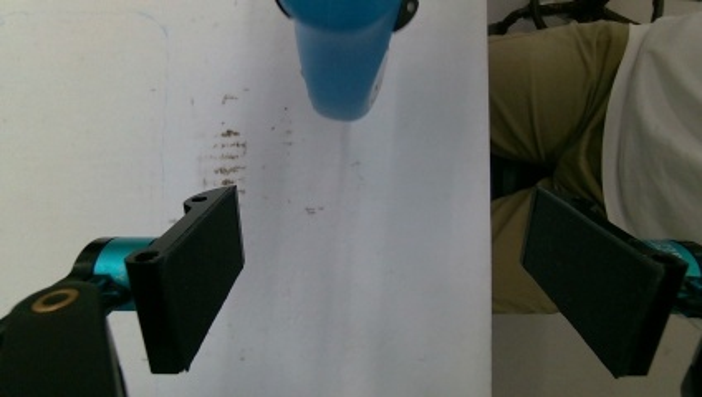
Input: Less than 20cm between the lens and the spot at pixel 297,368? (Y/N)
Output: N.
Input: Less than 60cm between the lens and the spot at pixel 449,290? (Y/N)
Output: Y.
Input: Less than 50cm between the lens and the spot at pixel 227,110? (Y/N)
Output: Y.
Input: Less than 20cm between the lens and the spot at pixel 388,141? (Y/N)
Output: N.
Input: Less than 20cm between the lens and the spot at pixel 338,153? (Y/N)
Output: N.
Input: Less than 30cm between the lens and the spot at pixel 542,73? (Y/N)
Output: N.
